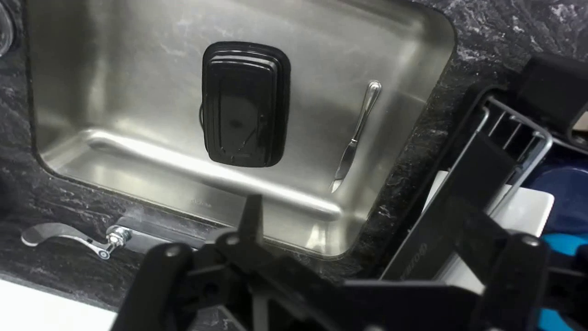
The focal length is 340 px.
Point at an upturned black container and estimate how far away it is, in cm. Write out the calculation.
Location: (244, 105)
Edge pixels: (241, 166), (248, 42)
Apparent span = √((248 − 241)² + (166 − 42)²) = 124 px
Real span ≈ 21.9 cm
Depth = focal length × real span / apparent span = 340 × 21.9 / 124 = 60.0 cm
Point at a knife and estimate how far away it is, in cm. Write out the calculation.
Location: (356, 137)
Edge pixels: (336, 189), (377, 80)
Apparent span = √((377 − 336)² + (189 − 80)²) = 116 px
Real span ≈ 22.2 cm
Depth = focal length × real span / apparent span = 340 × 22.2 / 116 = 65.1 cm
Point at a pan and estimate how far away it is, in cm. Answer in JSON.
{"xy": [568, 241], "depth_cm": 29.2}
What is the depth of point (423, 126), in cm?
44.1
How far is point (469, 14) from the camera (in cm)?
37.3
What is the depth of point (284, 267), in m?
0.09
